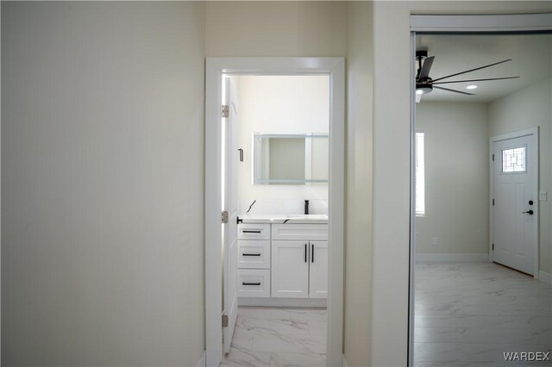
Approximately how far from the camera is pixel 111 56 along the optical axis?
3.30 feet

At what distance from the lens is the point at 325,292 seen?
2.97 m

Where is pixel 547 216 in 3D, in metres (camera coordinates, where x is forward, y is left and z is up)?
(1.43, -1.35, -0.17)

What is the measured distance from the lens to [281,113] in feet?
12.0

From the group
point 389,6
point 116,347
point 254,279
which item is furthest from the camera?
point 254,279

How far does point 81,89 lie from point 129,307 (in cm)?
81

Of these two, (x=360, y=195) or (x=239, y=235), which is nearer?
(x=360, y=195)

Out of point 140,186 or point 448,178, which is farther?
point 448,178

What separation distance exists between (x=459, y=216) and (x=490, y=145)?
0.41 metres

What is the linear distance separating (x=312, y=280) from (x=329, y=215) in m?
1.23

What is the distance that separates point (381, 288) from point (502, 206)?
0.77 m

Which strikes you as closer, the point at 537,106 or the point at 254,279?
the point at 537,106

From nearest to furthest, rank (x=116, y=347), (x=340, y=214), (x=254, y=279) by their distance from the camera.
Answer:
1. (x=116, y=347)
2. (x=340, y=214)
3. (x=254, y=279)

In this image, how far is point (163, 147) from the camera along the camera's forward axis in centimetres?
141

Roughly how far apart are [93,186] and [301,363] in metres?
1.92

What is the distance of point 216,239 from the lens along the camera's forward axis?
6.63 feet

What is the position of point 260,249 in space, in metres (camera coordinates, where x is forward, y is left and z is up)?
(3.01, 0.17, -0.69)

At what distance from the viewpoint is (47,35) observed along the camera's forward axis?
0.79 m

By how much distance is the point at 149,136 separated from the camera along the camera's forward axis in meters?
1.28

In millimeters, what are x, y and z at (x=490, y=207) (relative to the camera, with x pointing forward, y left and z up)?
(1498, -1123, -124)

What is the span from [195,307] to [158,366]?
51 cm

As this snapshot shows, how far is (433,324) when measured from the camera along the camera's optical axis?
1.48m

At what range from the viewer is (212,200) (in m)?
2.01
